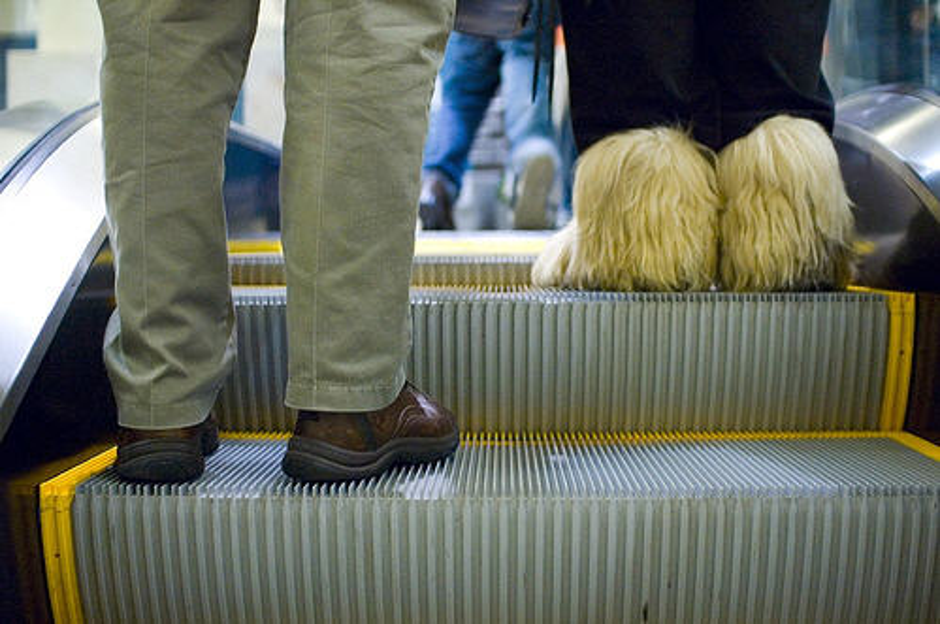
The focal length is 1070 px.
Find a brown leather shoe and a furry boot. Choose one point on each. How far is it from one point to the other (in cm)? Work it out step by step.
Brown leather shoe: pixel (370, 440), depth ~ 115.1 cm
Furry boot: pixel (637, 217), depth ~ 149.6 cm
Difference across the image ~ 43.6 cm
Depth difference = 149.6 - 115.1 = 34.5 cm
Total distance = sqrt(difference across the image**2 + depth difference**2) = sqrt(43.6**2 + 34.5**2) = 55.6 cm
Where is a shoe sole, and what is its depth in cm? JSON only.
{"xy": [360, 462], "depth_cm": 114.9}
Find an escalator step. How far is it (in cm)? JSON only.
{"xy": [615, 362], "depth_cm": 136.2}
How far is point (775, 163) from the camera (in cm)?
145.3
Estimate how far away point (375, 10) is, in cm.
105.8
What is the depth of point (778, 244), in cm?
145.2
